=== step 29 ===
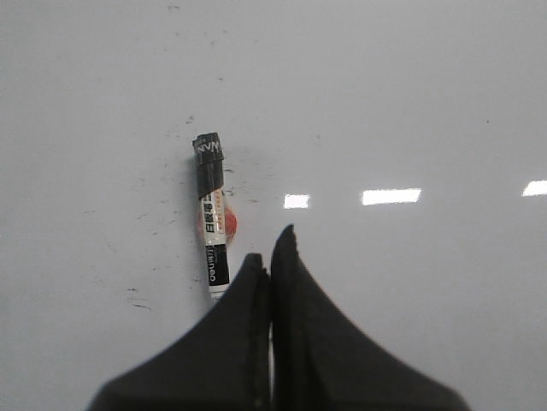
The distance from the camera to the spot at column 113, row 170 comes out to 324 mm.
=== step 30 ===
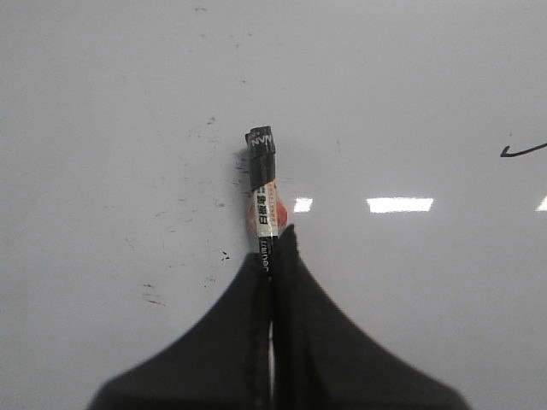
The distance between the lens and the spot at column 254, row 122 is 333 mm.
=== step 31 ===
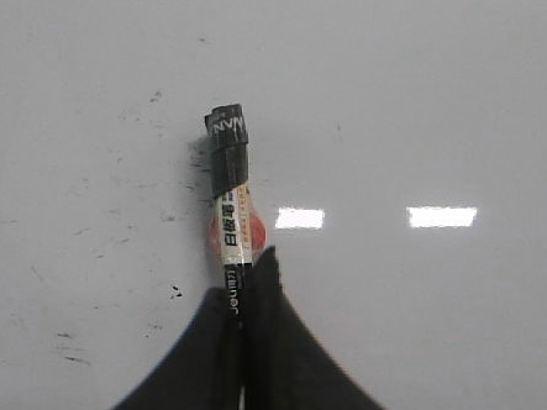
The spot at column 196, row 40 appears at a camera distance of 333 mm.
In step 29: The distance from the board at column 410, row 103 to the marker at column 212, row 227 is 187 mm.
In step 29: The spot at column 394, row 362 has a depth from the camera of 66 mm.
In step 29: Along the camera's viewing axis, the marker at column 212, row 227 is 297 mm out.
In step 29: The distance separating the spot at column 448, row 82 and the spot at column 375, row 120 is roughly 68 mm.
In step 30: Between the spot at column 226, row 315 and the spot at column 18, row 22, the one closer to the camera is the spot at column 226, row 315.
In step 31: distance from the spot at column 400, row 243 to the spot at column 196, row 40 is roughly 158 mm
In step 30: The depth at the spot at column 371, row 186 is 331 mm.
